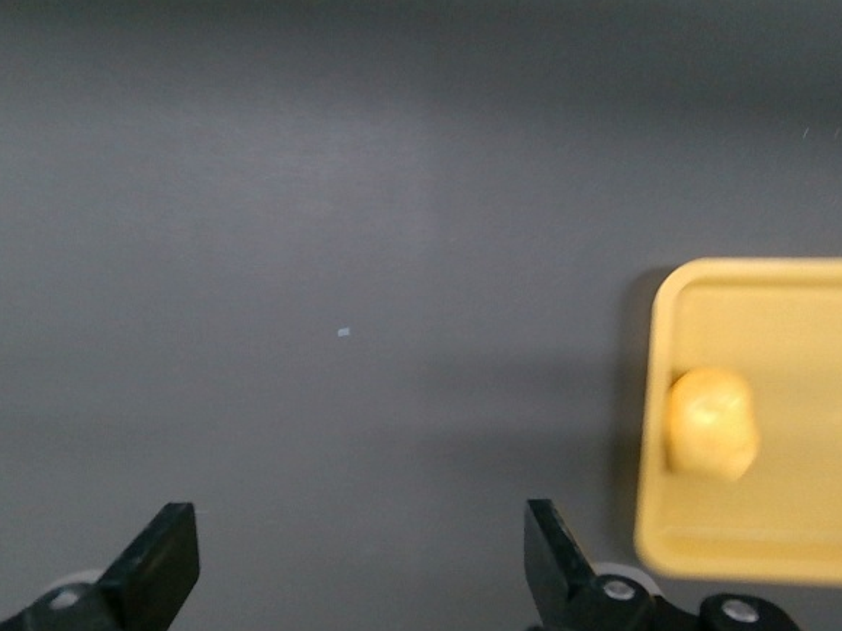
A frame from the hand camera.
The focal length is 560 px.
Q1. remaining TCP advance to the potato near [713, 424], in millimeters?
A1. The forward offset of the potato near [713, 424] from the gripper's fingertips along the approach axis is 261 millimeters.

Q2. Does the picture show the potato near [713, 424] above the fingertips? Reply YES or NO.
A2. YES.

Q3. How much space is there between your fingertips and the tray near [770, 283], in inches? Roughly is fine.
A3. The gap from the gripper tips to the tray near [770, 283] is around 17 inches.

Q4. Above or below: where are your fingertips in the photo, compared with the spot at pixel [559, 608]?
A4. The fingertips appear above the spot at pixel [559, 608] in the photo.

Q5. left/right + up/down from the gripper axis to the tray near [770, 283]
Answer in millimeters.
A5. In the gripper's own frame, pointing the fingers straight at the tray near [770, 283] calls for a shift of 309 millimeters to the right and 71 millimeters up.

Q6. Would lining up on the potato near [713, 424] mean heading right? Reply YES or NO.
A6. YES

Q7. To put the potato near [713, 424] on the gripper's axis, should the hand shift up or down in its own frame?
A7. To aim directly at the potato near [713, 424], the end effector must shift, in its own frame, down.

